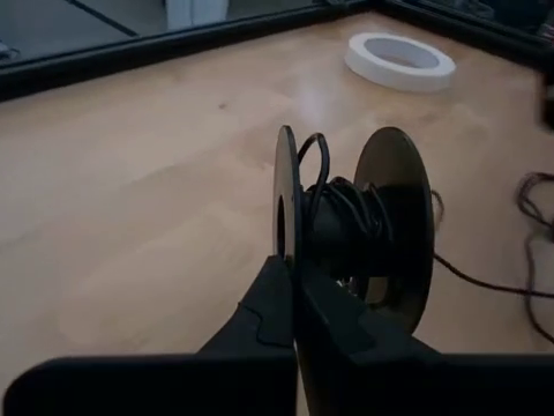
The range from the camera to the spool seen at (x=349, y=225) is 0.117 metres.
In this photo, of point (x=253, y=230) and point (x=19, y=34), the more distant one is point (x=19, y=34).
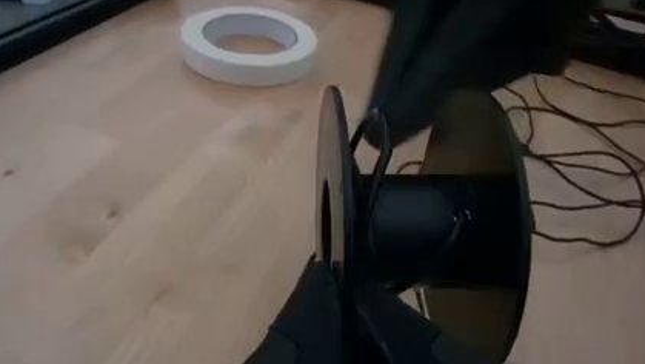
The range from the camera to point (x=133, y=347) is 0.210 metres.
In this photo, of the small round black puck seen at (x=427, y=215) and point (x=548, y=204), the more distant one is point (x=548, y=204).
